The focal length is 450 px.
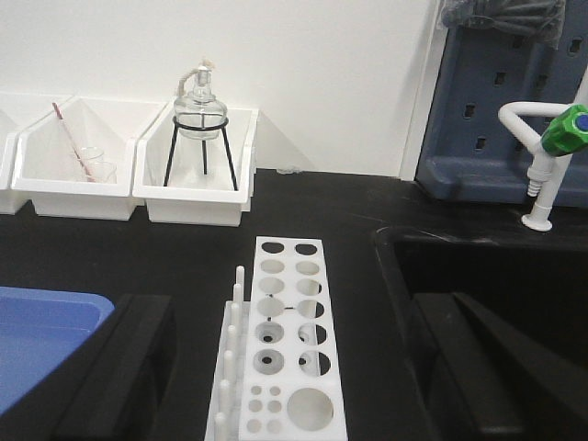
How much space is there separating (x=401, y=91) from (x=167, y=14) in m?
0.402

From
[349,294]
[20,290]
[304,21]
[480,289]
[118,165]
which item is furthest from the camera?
[118,165]

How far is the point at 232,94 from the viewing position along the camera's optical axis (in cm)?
78.6

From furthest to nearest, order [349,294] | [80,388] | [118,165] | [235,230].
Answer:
[118,165]
[235,230]
[349,294]
[80,388]

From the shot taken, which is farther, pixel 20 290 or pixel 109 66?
pixel 109 66

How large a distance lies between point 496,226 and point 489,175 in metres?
0.098

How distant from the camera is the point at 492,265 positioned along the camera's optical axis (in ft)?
2.131

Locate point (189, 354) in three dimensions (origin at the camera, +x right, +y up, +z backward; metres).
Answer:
(-0.105, -0.147, -0.459)

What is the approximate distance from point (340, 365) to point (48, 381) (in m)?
0.412

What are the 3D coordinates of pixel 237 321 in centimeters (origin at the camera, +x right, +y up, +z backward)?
(-5.6, -11.1, -44.7)

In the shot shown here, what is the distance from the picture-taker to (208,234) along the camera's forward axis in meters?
0.646

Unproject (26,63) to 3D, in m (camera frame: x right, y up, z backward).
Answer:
(-0.443, 0.238, -0.758)

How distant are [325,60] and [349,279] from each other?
0.379 metres

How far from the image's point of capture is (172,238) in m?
0.631

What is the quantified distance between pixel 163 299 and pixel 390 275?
52.0cm

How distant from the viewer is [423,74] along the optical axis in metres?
0.760

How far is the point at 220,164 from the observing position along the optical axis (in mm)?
810

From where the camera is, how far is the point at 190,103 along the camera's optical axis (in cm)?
65.6

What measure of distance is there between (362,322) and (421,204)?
31.7cm

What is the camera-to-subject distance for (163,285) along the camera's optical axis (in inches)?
21.51

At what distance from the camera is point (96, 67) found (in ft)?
2.499

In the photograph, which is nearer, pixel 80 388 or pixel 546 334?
pixel 80 388

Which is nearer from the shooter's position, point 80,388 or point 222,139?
point 80,388
